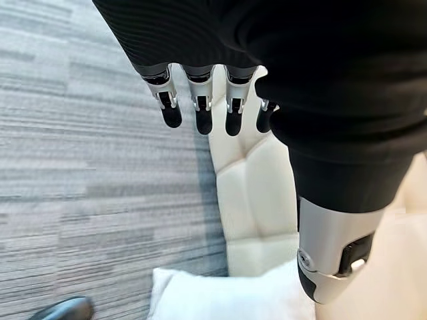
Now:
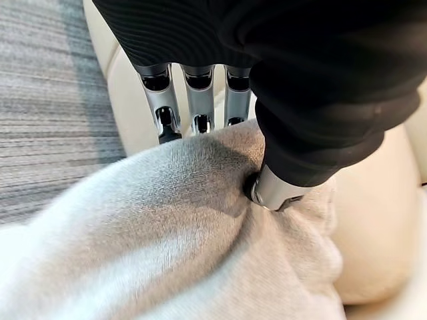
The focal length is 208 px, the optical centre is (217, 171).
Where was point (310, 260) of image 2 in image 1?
out of view
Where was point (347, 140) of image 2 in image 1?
on the gripper
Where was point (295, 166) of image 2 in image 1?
on the gripper
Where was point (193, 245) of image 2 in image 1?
out of view
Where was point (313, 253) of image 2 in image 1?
out of view
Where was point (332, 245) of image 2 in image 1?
out of view
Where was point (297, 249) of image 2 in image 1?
out of view
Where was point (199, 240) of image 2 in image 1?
out of view
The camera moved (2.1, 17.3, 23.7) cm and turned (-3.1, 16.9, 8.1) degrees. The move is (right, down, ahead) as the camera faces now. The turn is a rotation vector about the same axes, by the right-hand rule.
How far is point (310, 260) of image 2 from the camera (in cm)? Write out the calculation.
Match in image 1: out of view, so can't triangulate
Estimated depth ≈ 10.9 cm
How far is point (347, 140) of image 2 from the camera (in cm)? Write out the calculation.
Match in image 1: it moves with the camera, so can't triangulate
Estimated depth ≈ 4.9 cm
